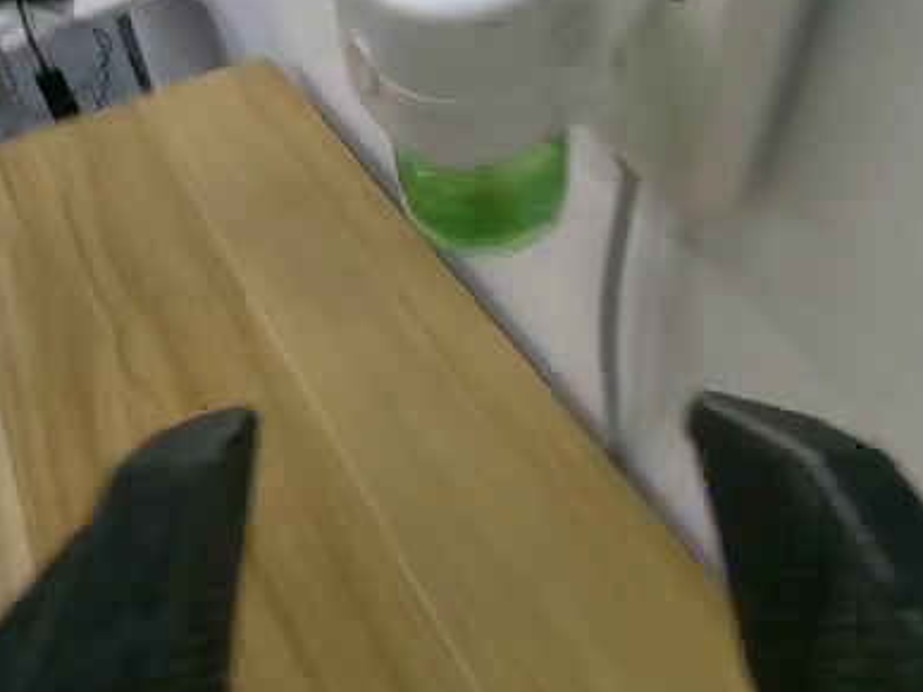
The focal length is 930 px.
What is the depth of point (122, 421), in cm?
46.0
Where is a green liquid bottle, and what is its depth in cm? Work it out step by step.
Pixel: (497, 213)
Edge pixels: (409, 202), (566, 190)
Apparent size = √((566 - 409)² + (202 - 190)²) = 157 px
True size ≈ 3.8 cm
Depth = focal length · true size / apparent size = 930 · 3.8 / 157 = 22.5 cm
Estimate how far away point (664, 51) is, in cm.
21.3
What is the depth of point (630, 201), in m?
0.309
